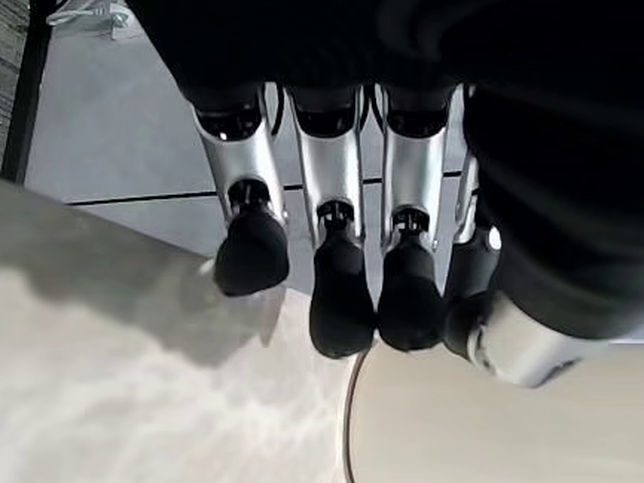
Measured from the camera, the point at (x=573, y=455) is 16.8 centimeters away.
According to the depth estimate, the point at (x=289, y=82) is 9.1 centimeters from the camera.
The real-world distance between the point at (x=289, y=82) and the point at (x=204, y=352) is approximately 7.5 centimeters.
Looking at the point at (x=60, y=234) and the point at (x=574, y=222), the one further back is the point at (x=60, y=234).
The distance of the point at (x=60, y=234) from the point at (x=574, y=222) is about 9.1 centimeters.
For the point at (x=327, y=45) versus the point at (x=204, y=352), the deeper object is the point at (x=204, y=352).
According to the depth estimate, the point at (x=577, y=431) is 16.9 centimeters from the camera.
